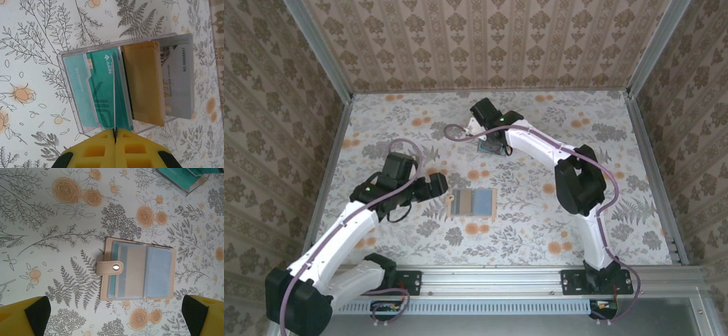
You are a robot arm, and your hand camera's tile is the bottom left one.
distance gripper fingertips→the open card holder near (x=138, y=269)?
15.5 centimetres

